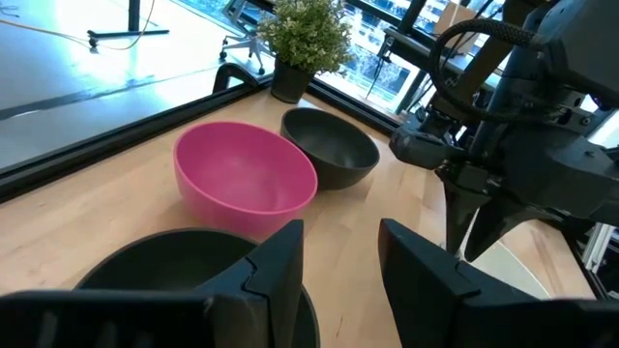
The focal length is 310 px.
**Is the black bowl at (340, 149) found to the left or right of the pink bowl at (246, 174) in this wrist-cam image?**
right

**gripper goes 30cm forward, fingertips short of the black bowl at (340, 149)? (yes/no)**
yes

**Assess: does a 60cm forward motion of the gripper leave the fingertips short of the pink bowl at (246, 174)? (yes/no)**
no

